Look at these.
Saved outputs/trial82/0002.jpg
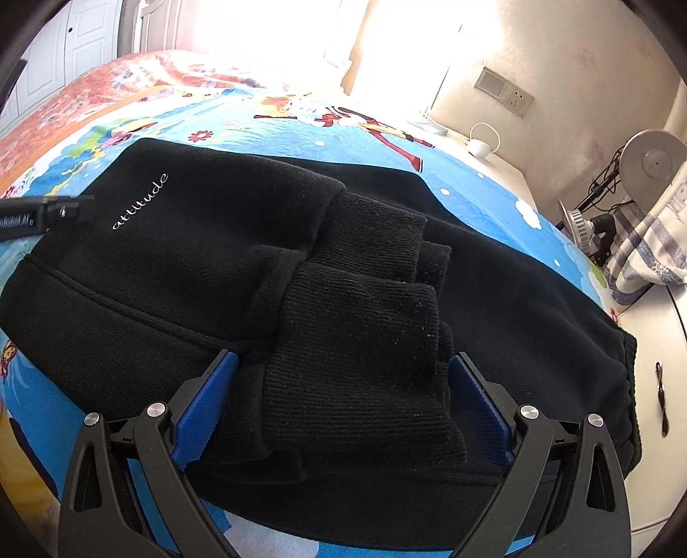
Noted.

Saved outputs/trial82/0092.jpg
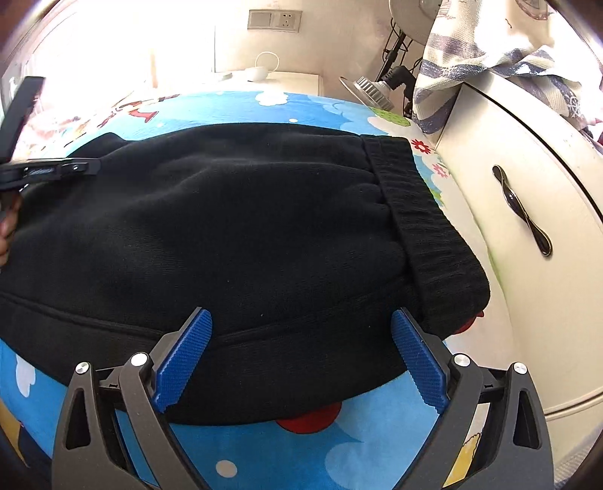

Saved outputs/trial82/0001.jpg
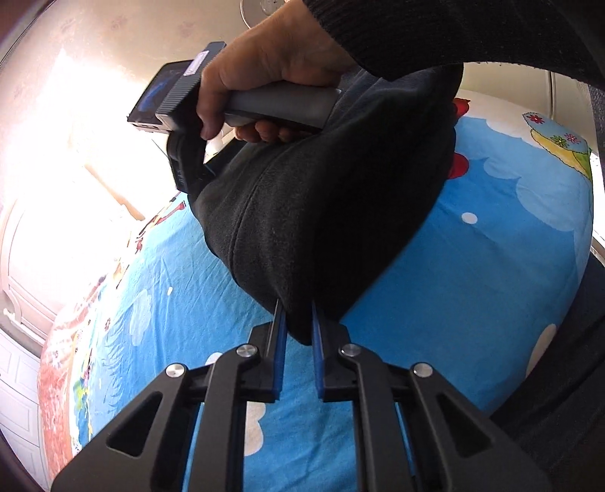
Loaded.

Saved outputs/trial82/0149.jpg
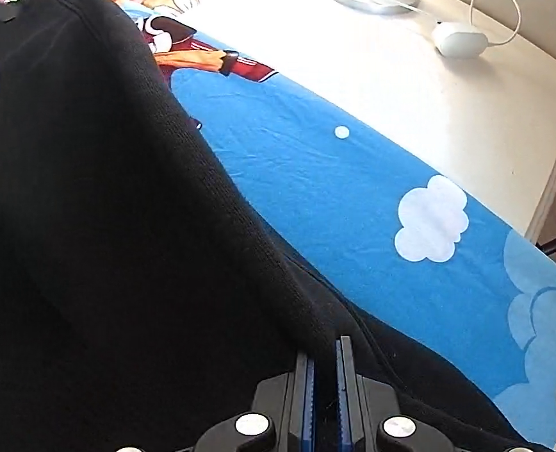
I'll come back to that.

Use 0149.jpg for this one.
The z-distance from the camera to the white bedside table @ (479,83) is 41.7 centimetres.
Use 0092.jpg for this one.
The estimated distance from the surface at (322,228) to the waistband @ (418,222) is 5.9 centimetres.
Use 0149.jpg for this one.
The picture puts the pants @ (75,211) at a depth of 17.9 centimetres.
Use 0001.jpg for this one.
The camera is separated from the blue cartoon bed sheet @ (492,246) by 11.1 centimetres.
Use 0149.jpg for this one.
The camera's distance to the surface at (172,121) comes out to 16.4 centimetres.
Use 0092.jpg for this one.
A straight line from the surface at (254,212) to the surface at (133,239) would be 8.4 centimetres long.
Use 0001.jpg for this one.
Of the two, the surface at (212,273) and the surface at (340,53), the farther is the surface at (212,273).
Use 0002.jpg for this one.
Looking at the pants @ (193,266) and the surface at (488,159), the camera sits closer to the pants @ (193,266).
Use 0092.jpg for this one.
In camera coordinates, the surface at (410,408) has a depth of 11.0 centimetres.
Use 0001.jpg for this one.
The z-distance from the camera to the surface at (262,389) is 6.2 centimetres.
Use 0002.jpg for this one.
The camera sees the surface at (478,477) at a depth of 10.8 centimetres.
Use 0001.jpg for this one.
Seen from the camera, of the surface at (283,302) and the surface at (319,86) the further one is the surface at (319,86).
